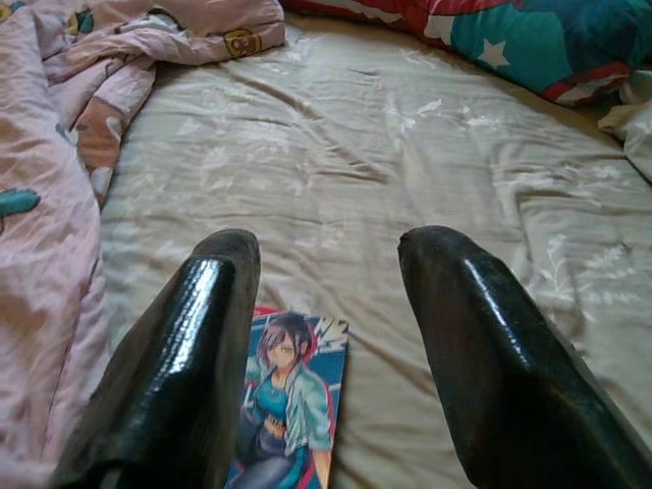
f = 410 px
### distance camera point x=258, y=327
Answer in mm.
I'd say 386 mm.

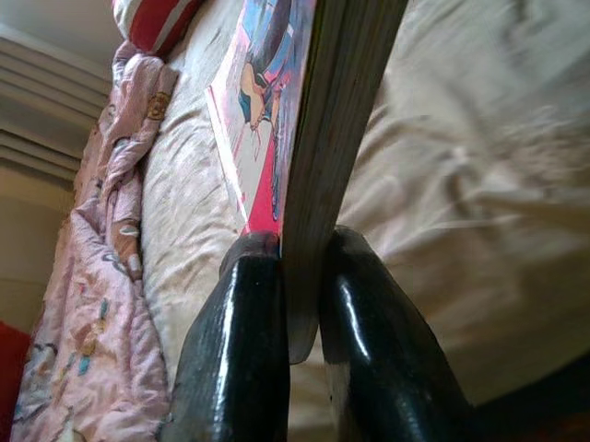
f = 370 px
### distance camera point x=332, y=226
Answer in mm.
I'd say 74 mm.

